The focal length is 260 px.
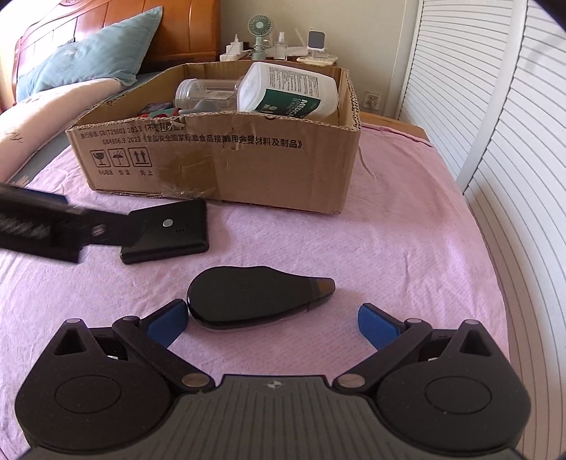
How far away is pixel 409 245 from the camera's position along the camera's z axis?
18.8 centimetres

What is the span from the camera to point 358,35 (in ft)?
2.851

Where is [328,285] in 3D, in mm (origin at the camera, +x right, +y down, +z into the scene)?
(33, 25, 154)

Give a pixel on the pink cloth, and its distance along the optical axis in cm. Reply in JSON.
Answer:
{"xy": [407, 248], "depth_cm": 18.6}

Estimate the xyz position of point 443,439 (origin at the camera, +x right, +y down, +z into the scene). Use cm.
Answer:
(3.3, 3.8, 3.2)

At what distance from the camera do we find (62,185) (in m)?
0.239

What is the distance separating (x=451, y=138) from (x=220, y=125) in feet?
2.415

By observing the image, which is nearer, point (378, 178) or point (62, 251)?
point (62, 251)

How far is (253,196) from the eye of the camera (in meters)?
0.201

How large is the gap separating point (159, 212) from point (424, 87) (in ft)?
3.417

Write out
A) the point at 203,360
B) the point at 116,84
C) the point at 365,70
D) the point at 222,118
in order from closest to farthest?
the point at 203,360 → the point at 222,118 → the point at 116,84 → the point at 365,70

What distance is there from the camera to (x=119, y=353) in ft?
0.252

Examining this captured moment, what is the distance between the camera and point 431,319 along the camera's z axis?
0.146 m

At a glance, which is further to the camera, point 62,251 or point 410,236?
point 410,236

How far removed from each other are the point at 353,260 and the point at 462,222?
0.424 feet

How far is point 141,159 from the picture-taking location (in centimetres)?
18.8

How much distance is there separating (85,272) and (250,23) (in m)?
1.101

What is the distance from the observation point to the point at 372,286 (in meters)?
0.166
